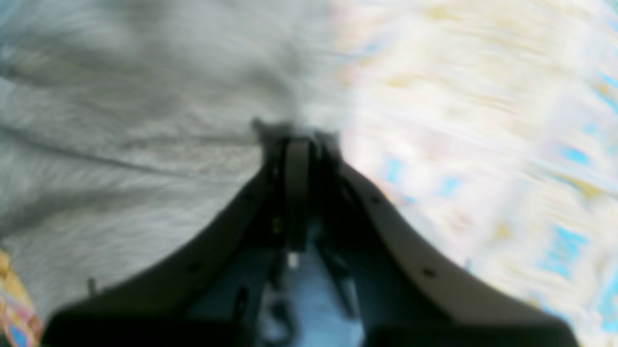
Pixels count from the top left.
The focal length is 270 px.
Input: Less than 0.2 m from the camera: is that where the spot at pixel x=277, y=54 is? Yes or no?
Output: Yes.
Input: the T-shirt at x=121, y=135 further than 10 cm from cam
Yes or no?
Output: Yes.
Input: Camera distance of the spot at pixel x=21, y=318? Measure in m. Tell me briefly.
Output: The estimated depth of the spot at pixel x=21, y=318 from the camera is 0.148 m.
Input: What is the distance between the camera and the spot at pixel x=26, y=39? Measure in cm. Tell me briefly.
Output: In this image, the depth of the spot at pixel x=26, y=39 is roughly 12.5 cm.
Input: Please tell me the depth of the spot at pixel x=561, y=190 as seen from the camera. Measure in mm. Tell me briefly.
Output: From where the picture was taken, the spot at pixel x=561, y=190 is about 131 mm away.
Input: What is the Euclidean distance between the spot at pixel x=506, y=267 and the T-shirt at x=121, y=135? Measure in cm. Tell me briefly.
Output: The distance of the spot at pixel x=506, y=267 from the T-shirt at x=121, y=135 is about 20.8 cm.
